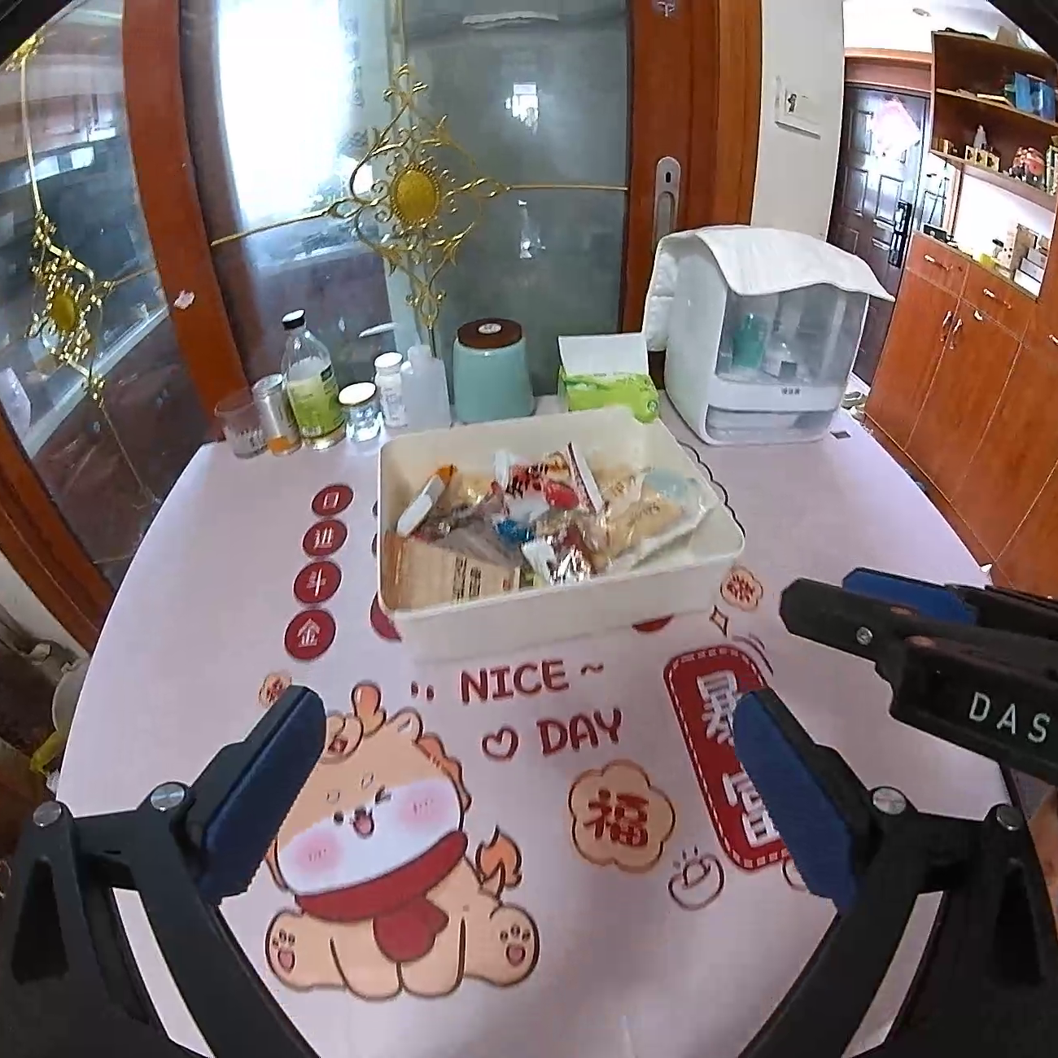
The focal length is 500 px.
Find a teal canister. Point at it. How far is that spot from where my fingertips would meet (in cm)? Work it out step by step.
Where the fingertips would meet: at (522, 682), depth ≈ 13.1 cm
Teal canister: at (493, 371), depth ≈ 60.9 cm
Ahead = object depth - fingertip depth = 60.9 - 13.1 = 47.8 cm
Right of the fingertips ≈ -3.8 cm
Down from the fingertips ≈ -26.4 cm
Straight-line distance = √(ahead² + right² + down²) = √(47.8² + (-3.8)² + (-26.4)²) = 54.7 cm
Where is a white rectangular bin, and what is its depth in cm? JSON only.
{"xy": [568, 618], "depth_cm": 41.4}
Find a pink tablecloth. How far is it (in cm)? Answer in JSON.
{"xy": [526, 772], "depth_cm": 35.9}
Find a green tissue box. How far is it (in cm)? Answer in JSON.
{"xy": [608, 386], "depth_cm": 63.2}
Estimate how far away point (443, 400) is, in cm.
64.8
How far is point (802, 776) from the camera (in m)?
0.07
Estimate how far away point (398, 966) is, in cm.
25.0
